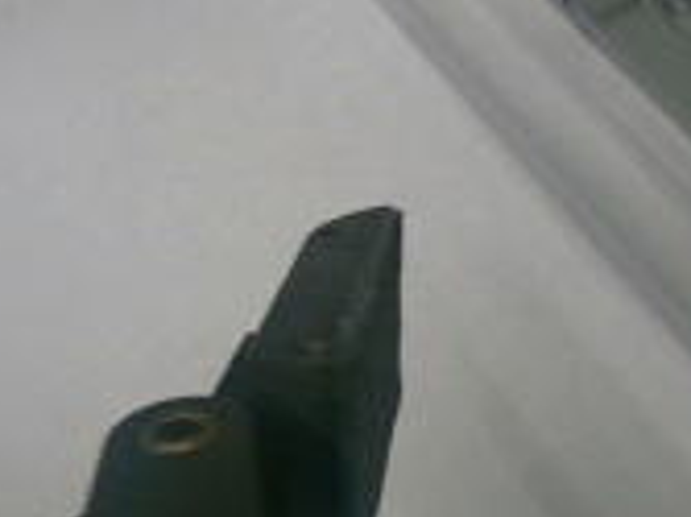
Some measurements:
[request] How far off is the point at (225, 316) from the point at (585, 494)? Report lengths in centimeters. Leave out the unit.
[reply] 7.5
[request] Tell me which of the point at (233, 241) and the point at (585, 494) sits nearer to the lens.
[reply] point at (585, 494)
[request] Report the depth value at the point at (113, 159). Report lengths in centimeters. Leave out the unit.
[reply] 20.2
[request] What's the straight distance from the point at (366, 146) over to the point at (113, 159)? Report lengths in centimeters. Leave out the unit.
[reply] 5.5
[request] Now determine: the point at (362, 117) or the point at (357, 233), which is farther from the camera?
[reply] point at (362, 117)
